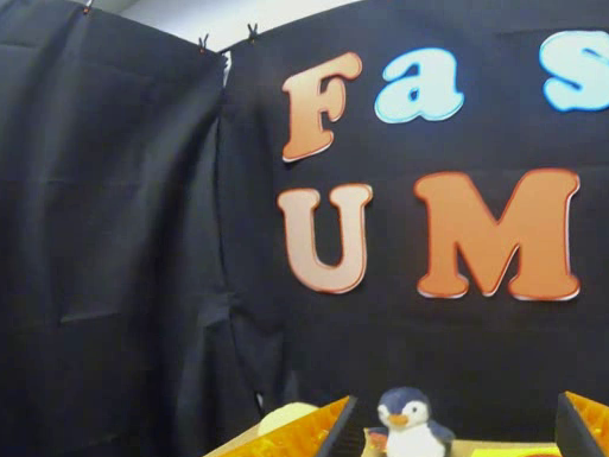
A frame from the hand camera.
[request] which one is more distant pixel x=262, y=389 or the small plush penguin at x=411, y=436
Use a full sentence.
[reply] Measured from the camera, the farther of pixel x=262, y=389 and the small plush penguin at x=411, y=436 is pixel x=262, y=389.
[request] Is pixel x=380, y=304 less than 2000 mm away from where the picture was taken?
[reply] Yes.
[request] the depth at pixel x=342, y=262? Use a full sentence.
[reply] The estimated depth of pixel x=342, y=262 from the camera is 1015 mm.
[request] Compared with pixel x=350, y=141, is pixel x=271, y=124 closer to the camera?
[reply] No.
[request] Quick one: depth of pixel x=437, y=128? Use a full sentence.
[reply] Looking through the camera, pixel x=437, y=128 is about 847 mm away.
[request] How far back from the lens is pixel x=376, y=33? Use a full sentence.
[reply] The estimated depth of pixel x=376, y=33 from the camera is 968 mm.
